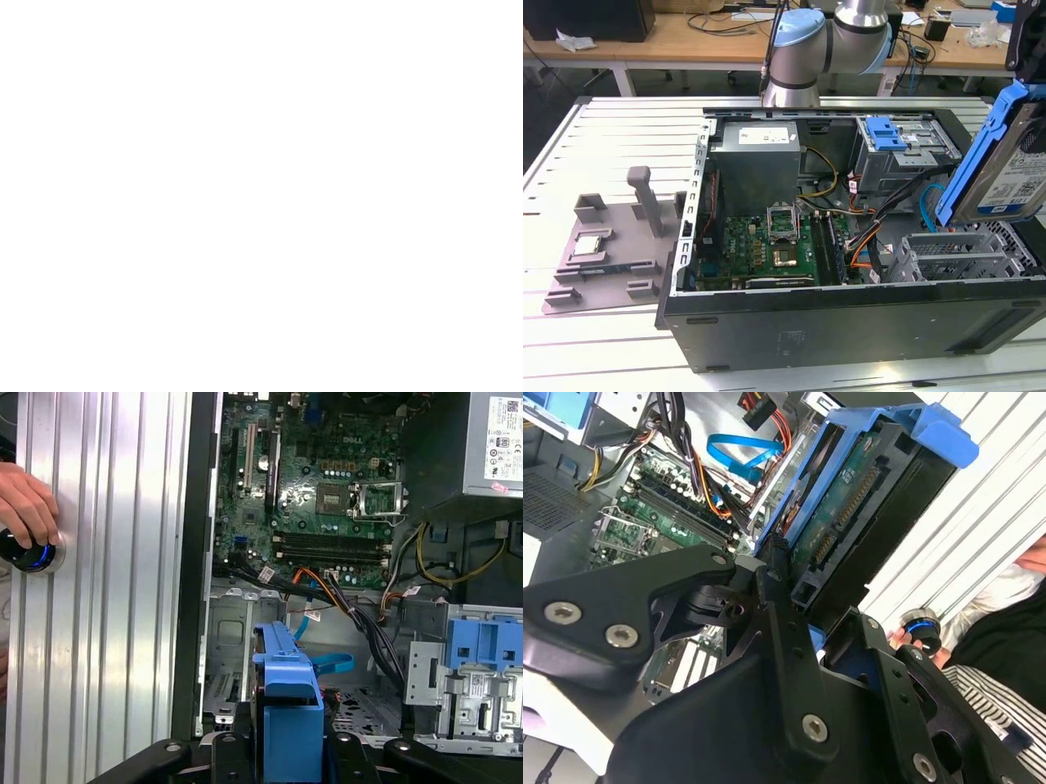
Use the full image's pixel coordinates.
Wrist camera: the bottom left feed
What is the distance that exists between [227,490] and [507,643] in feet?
1.183

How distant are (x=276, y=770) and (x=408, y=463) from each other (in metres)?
0.436

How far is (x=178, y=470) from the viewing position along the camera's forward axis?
1.518 feet

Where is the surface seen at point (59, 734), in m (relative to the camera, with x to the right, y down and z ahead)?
(-0.291, 0.208, 0.465)

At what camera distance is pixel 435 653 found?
304 millimetres

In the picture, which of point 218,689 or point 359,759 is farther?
point 218,689

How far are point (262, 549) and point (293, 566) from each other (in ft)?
0.156

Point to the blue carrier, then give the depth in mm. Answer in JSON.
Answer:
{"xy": [286, 702], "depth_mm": 113}

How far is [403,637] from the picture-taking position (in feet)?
1.283

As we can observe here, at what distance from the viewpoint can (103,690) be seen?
0.472 metres

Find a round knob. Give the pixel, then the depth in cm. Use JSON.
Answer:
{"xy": [33, 556], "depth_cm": 42.3}

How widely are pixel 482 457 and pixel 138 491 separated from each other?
41.7cm

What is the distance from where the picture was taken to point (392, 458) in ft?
1.450

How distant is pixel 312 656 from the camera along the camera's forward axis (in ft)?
1.530

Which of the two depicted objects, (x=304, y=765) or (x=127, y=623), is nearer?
(x=304, y=765)

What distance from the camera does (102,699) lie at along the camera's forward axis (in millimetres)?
472

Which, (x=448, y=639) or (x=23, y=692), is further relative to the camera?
(x=23, y=692)

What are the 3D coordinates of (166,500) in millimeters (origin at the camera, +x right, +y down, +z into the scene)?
(-134, -131, 463)

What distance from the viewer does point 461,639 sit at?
295mm
